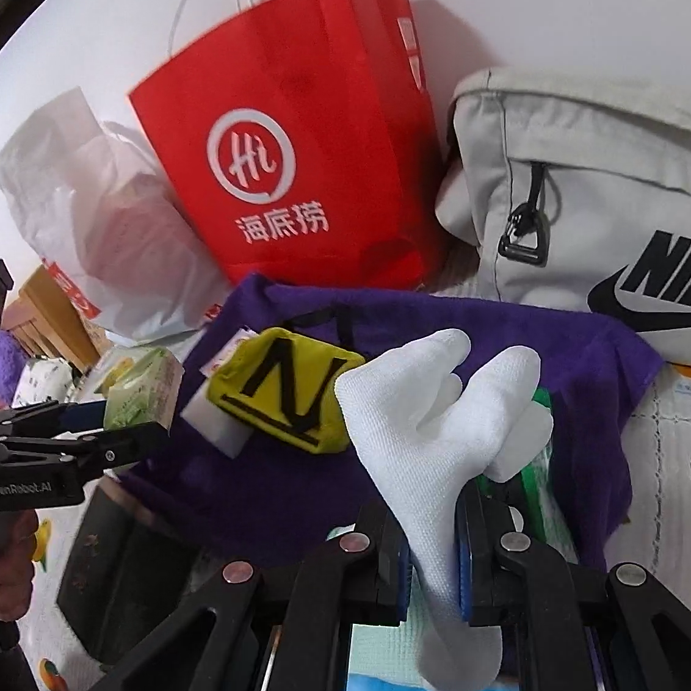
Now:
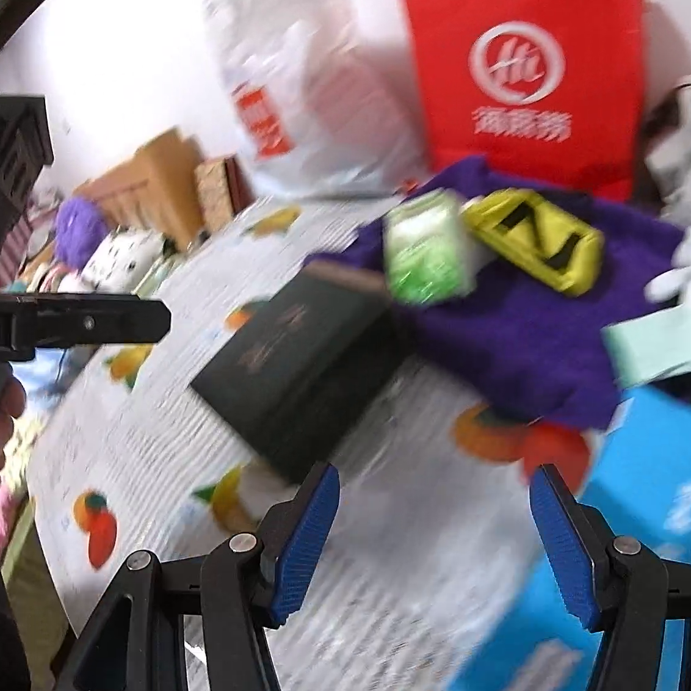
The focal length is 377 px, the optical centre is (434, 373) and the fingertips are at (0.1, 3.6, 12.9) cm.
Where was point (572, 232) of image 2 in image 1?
[334, 362]
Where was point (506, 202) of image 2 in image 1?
[252, 350]
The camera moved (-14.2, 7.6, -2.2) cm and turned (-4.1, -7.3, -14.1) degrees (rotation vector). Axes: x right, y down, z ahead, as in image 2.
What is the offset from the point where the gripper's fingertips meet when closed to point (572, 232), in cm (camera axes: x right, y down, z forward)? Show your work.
In image 1: (334, 362)
Lens distortion: too large to triangulate
Estimated depth ≈ 27.3 cm
Right of the camera ≈ 11.1 cm
Down from the camera ≈ -11.2 cm
Offset = (right, down, depth) - fingertips = (11.1, -11.2, 27.3) - (0.1, 3.6, 12.9) = (11.0, -14.8, 14.4) cm
If I closed now, would that point be between the fingertips? no
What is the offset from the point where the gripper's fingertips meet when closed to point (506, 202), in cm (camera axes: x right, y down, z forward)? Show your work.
In image 1: (252, 350)
Lens distortion: too large to triangulate
Estimated depth ≈ 26.4 cm
Right of the camera ≈ 5.5 cm
Down from the camera ≈ -13.1 cm
Offset = (right, down, depth) - fingertips = (5.5, -13.1, 26.4) - (0.1, 3.6, 12.9) = (5.4, -16.7, 13.5) cm
If I closed now, would that point be between the fingertips? no
